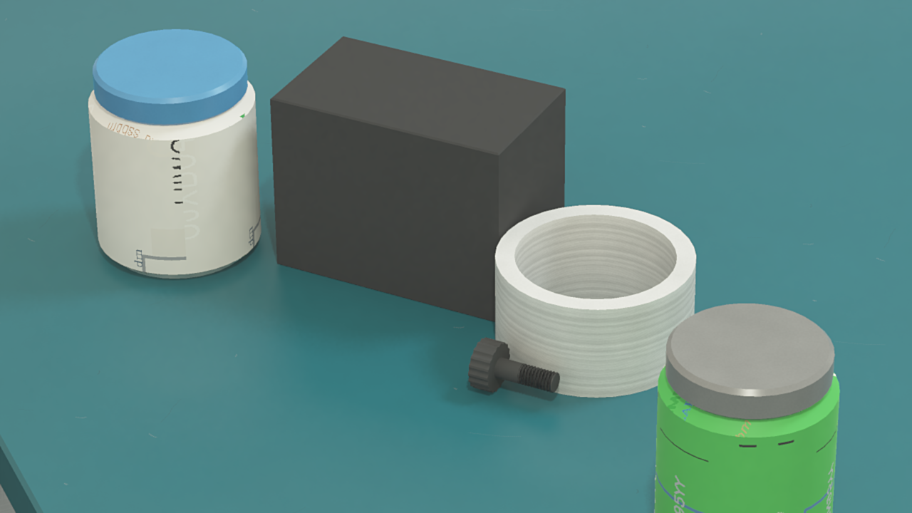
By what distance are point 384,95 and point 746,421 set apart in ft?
1.057

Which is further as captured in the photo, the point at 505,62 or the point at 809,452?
the point at 505,62

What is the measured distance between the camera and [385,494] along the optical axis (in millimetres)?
1486

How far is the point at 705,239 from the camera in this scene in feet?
5.480

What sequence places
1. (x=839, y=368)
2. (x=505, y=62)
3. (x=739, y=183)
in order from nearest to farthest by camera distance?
(x=839, y=368) → (x=739, y=183) → (x=505, y=62)

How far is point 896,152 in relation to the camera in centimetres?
174.3

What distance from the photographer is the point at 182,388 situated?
5.117 feet

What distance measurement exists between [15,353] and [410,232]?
19.6 centimetres

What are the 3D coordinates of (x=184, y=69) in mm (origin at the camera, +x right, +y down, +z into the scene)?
(-131, -90, 1614)

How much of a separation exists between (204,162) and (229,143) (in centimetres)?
1.6

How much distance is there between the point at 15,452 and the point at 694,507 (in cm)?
32.5

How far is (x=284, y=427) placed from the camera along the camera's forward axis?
1.532m

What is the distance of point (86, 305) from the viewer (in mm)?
1623

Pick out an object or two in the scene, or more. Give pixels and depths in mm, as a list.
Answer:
- jar (174, 153): 1599 mm

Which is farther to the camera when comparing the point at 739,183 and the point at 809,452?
the point at 739,183

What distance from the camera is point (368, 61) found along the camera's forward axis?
5.363 feet

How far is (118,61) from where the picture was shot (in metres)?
1.621

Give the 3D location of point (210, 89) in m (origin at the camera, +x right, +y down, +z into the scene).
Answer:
(-0.117, -0.080, 1.596)
